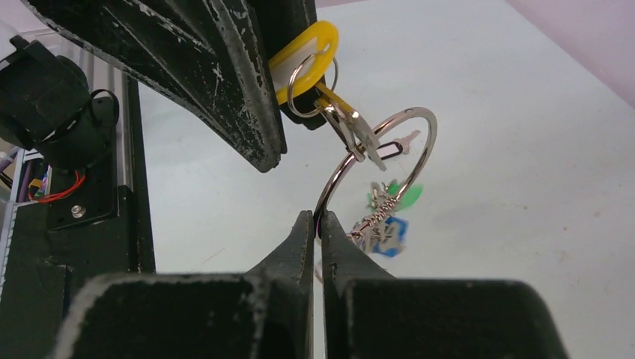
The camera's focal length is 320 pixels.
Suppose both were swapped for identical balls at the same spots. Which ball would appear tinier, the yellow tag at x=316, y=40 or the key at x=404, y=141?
the key
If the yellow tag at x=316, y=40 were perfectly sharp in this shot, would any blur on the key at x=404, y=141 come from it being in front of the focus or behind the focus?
behind the focus
